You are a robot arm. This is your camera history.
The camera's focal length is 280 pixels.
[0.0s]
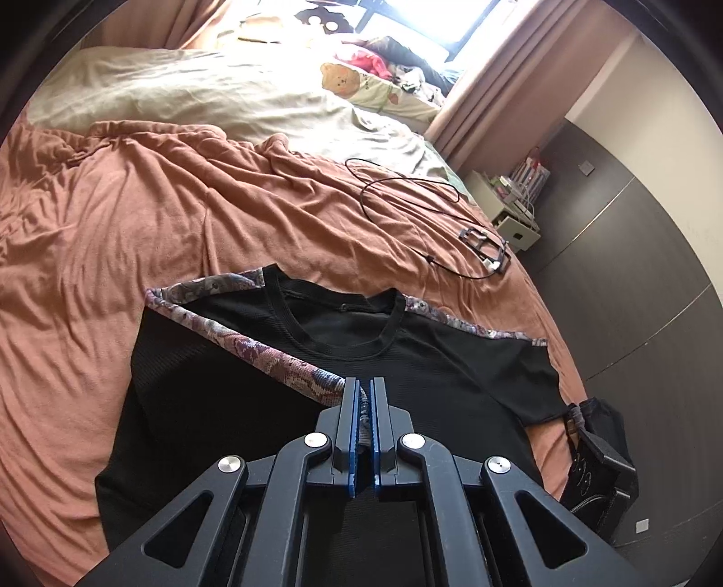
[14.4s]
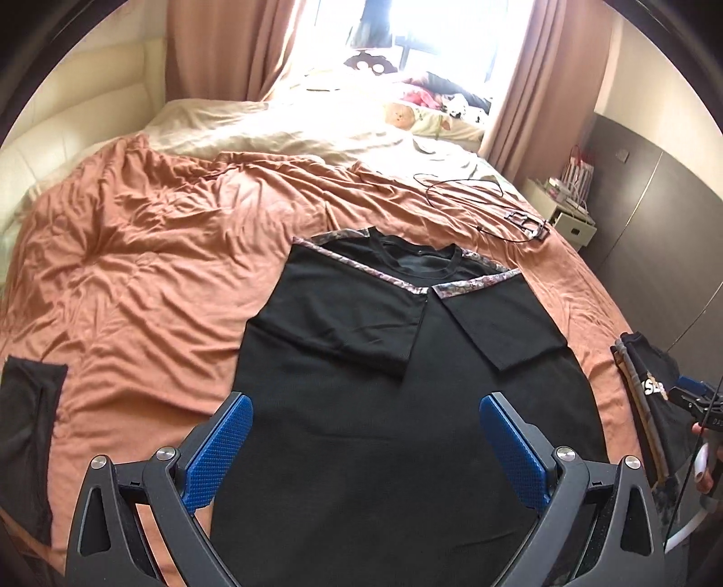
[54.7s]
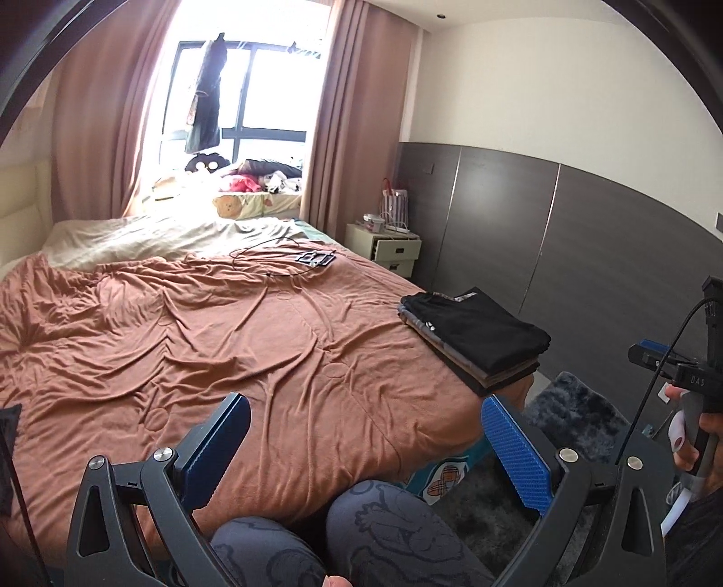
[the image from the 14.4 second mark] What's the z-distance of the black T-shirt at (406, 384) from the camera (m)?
Roughly 0.343 m.

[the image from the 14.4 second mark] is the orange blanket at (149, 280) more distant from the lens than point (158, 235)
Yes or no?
No.

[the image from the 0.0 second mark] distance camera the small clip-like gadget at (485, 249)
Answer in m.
It's roughly 0.591 m from the lens.

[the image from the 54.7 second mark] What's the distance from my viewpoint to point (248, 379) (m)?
Point (248, 379) sits about 0.488 m away.

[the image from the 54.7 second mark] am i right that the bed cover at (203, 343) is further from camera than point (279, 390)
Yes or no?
Yes.

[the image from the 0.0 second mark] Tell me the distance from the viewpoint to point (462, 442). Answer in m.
The depth is 0.325 m.

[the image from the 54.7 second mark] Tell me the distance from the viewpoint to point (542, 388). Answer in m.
That's 1.237 m.

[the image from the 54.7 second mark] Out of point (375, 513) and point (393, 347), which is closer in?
The closer one is point (375, 513).

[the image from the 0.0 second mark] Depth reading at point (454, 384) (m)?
0.380 m or so.

